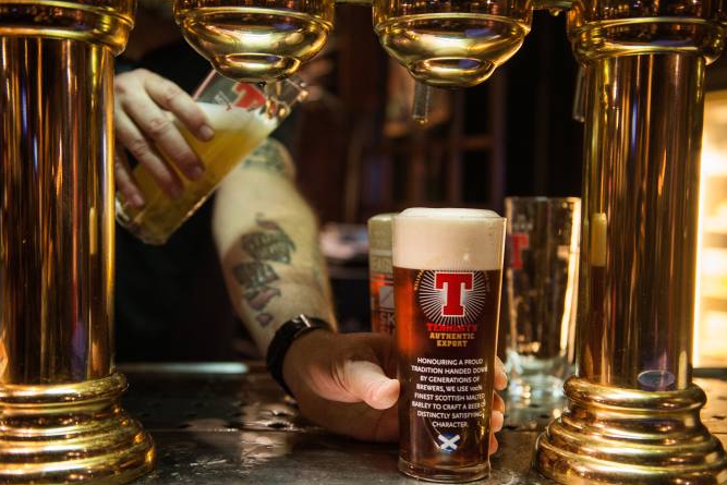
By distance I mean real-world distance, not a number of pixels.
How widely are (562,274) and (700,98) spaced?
475 mm

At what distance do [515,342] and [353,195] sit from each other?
596 cm

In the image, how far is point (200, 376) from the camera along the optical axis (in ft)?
4.07

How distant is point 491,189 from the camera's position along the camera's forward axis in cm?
466

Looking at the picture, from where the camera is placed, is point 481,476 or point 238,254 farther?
point 238,254

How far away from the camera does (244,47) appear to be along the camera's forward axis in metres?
0.71

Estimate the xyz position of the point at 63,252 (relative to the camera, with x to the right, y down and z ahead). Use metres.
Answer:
(-0.25, 0.01, 0.70)

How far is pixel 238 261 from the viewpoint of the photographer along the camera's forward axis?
1509 mm

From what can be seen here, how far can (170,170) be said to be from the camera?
1.11 metres

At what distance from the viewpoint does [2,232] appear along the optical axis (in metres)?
0.70

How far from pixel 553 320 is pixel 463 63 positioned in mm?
567

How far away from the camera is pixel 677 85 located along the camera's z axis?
0.71 m

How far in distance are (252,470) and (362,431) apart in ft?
0.50

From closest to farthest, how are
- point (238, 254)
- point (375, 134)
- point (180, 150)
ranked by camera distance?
point (180, 150) < point (238, 254) < point (375, 134)

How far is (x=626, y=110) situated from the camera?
72 centimetres

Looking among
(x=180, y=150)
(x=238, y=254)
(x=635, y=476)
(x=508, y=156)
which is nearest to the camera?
(x=635, y=476)

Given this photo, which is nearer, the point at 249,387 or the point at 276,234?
the point at 249,387

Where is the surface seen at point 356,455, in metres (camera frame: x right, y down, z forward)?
(-0.01, 0.21, 0.81)

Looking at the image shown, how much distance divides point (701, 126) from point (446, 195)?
15.0ft

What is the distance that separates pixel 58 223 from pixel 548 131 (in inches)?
142

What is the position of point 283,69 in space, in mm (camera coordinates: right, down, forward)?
(-71, -155, 743)

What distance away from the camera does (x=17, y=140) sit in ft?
2.30

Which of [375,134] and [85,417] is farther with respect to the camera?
[375,134]
